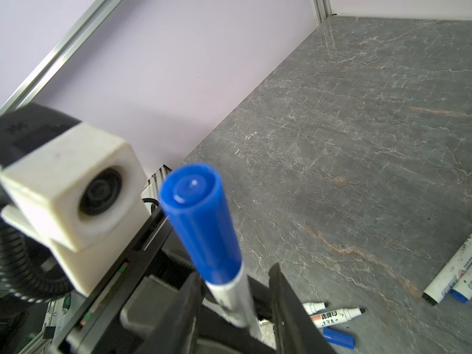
From the end effector fingertips to the blue cap near (335,337) it is 24.6 cm.
